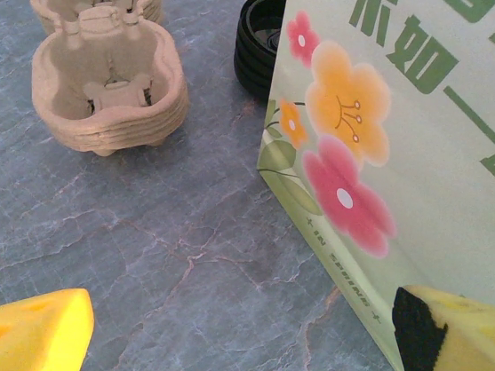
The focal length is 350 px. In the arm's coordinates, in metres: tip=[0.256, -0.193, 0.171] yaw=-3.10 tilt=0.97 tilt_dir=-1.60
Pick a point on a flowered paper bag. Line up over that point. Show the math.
Flowered paper bag: pixel (392, 157)
Where the gripper would land: (219, 347)
Offset right in the image ≈ 0.058 m
Offset up in the image ≈ 0.054 m
Image right, in the arm's axes = (cos(yaw), sin(yaw)) = (cos(-3.10), sin(-3.10)) = (-0.999, -0.042)
Image up, in the arm's axes = (-sin(yaw), cos(yaw)) = (0.042, -0.999)
Move = offset right * image right + offset up * image up = 0.058 * (-0.999, -0.042) + 0.054 * (0.042, -0.999) = (-0.056, -0.056) m
Goal = tip + move = (0.256, -0.193) + (-0.056, -0.056) = (0.200, -0.249) m
Distance to move = sqrt((-0.056)^2 + (-0.056)^2) = 0.079 m
Already lined up (within 0.02 m)? 0.079 >= 0.02, so no
